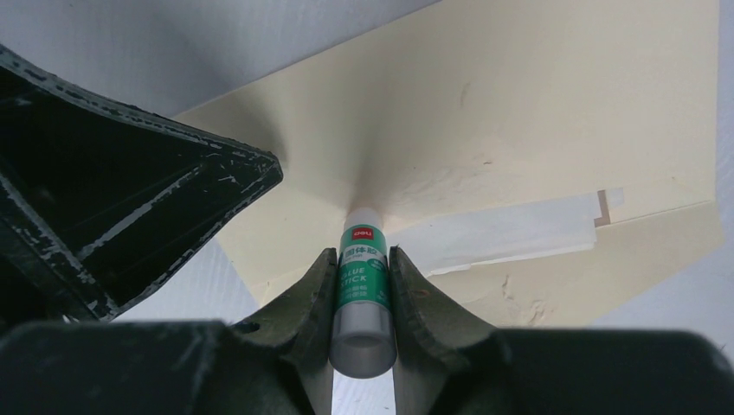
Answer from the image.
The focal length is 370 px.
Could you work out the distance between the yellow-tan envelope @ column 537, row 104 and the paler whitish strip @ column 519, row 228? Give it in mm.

55 mm

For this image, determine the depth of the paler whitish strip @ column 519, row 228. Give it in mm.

168 mm

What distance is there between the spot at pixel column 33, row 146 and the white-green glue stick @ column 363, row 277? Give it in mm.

96 mm

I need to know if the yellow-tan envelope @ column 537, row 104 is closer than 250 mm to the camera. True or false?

true

